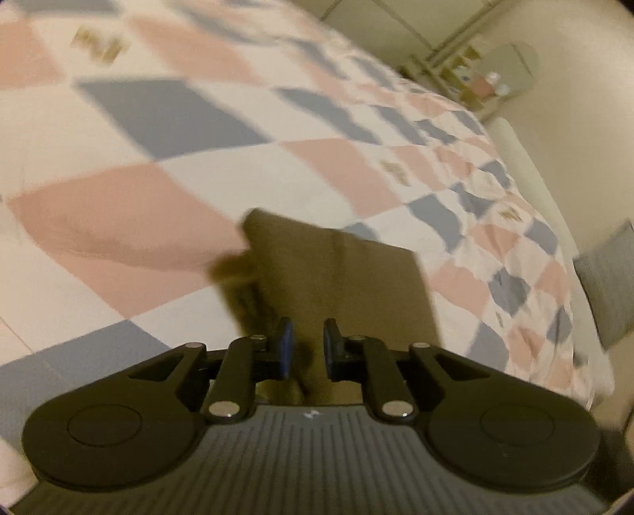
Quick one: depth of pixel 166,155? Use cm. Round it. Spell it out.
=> Twenty-three centimetres.
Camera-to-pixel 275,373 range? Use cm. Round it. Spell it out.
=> Ten centimetres.
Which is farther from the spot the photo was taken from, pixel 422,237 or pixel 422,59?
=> Pixel 422,59.
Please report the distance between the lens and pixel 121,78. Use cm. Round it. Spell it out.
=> Twenty-two centimetres.
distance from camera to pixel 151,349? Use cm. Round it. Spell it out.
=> Sixteen centimetres.
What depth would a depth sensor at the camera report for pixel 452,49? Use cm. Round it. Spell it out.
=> One hundred fifty-six centimetres.
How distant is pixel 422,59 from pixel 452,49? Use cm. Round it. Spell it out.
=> Thirty-one centimetres.
